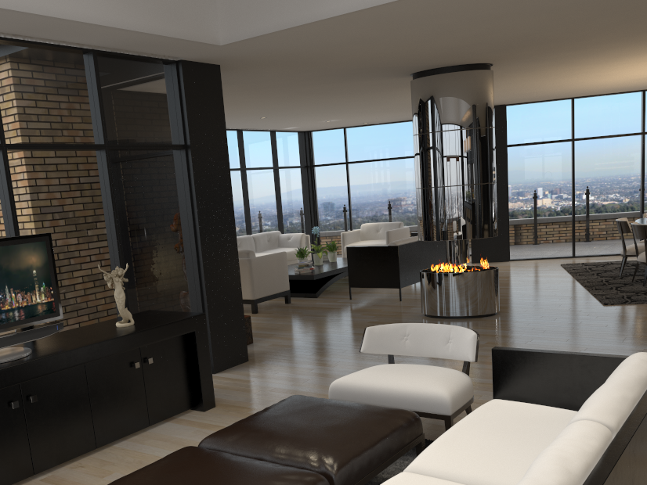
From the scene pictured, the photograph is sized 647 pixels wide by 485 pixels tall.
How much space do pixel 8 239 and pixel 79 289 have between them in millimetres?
1046

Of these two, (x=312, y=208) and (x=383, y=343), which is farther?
(x=312, y=208)

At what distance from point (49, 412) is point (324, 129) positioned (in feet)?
35.9

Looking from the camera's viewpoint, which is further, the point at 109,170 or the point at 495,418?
the point at 109,170

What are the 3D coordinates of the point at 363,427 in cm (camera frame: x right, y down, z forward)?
(19, 87, 319)

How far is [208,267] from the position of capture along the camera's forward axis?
6.15 m

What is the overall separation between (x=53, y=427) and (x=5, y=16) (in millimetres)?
2478

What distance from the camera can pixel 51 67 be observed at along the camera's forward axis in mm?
5016

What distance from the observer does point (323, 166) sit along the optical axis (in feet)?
47.6

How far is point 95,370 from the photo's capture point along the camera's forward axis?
14.4ft

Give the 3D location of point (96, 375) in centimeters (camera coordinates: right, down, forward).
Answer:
(-148, 86, 438)

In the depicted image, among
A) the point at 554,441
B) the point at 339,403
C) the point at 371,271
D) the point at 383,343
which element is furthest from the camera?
the point at 371,271

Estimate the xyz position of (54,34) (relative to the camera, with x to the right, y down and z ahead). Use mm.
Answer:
(-1793, -1382, 4711)

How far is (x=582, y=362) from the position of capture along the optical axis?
3.16m

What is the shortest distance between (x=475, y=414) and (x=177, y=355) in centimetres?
256

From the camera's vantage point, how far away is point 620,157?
1221 cm

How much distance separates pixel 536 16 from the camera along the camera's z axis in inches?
220

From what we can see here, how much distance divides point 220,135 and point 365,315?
10.4 feet

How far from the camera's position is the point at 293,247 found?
42.1 feet

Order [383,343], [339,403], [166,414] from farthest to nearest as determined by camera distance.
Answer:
[166,414], [383,343], [339,403]

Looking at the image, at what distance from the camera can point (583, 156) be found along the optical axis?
12.3 meters

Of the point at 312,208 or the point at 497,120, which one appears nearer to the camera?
the point at 497,120

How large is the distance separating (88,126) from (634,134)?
32.2 ft
